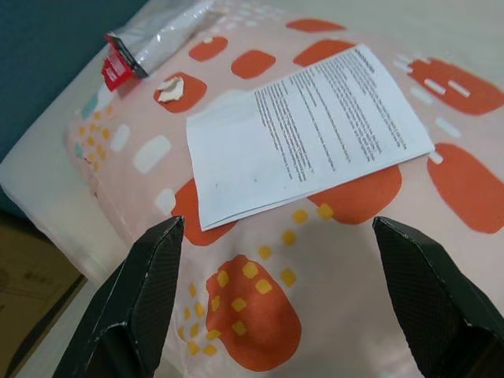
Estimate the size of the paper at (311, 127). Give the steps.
Physical size ≈ 16.9 cm
Endpoints: (193, 170), (402, 95)
Size in the image = sqrt((402 - 193)^2 + (170 - 95)^2) = 222 px
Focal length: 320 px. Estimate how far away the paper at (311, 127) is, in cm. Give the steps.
Depth = focal length * physical size / size in the image = 320 * 16.9 / 222 = 24.4 cm
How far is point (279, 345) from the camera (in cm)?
18.0
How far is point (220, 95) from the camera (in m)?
0.298
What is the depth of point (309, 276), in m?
0.186
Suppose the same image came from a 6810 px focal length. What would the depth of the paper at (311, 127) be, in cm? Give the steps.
Depth = focal length * physical size / size in the image = 6810 * 16.9 / 222 = 518.4 cm
